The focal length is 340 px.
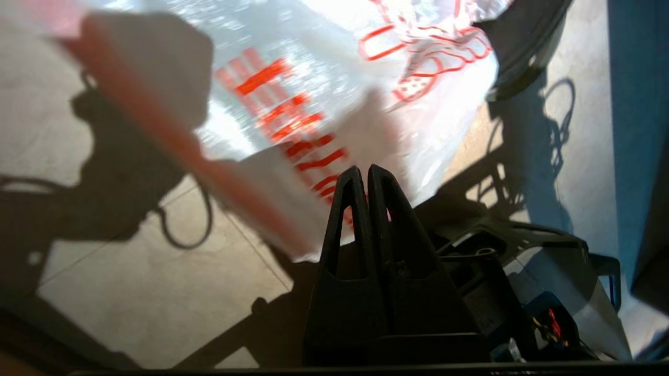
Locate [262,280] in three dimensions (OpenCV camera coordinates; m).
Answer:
(-0.121, 0.149, 0.575)

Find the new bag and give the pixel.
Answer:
[314, 78]

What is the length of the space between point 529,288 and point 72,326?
63.9 cm

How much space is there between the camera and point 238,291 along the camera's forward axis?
0.567 meters

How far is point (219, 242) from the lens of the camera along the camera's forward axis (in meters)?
0.524

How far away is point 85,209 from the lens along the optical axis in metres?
0.447

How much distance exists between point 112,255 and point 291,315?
309 mm

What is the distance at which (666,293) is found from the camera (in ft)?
3.026

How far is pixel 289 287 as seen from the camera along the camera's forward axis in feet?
1.963

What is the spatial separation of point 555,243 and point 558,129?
363 millimetres

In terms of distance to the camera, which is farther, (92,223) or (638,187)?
(638,187)

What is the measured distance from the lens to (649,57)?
69.9 cm

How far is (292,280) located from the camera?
1.950 feet

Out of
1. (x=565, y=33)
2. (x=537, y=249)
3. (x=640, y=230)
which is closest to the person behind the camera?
(x=537, y=249)

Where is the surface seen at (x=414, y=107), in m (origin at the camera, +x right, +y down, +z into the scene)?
(0.053, -0.056, 0.226)

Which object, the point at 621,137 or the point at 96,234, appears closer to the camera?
the point at 96,234

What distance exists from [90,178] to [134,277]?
0.521ft

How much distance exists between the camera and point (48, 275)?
461 mm
